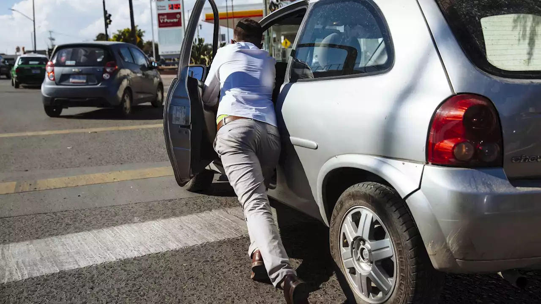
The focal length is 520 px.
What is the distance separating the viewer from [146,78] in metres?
12.3

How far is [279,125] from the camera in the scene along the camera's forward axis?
3326 millimetres

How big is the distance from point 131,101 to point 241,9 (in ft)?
104

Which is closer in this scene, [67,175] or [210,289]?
[210,289]

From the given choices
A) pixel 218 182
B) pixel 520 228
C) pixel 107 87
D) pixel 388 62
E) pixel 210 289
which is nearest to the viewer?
pixel 520 228

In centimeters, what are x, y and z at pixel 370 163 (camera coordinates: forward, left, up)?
(248, -47, -5)

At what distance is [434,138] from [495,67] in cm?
43

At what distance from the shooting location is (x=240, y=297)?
9.60 feet

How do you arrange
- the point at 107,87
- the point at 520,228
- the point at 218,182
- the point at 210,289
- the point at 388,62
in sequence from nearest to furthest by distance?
the point at 520,228, the point at 388,62, the point at 210,289, the point at 218,182, the point at 107,87

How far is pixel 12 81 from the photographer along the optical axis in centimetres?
2473

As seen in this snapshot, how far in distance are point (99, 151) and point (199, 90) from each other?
410cm

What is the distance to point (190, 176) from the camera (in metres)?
4.04

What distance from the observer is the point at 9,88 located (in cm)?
2297

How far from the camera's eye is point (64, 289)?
3057 mm

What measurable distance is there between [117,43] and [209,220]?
8.31m

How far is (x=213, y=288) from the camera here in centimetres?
305

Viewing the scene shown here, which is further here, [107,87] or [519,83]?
[107,87]

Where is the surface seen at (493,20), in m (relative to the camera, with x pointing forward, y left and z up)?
(2.42, -1.03, 0.61)

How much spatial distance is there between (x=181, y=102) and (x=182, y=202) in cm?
124

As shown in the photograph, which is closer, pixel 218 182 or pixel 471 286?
pixel 471 286

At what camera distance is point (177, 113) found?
4.04 metres

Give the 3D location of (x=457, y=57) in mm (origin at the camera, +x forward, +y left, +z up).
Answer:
(2258, -805, 409)

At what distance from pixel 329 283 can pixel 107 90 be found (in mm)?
8721
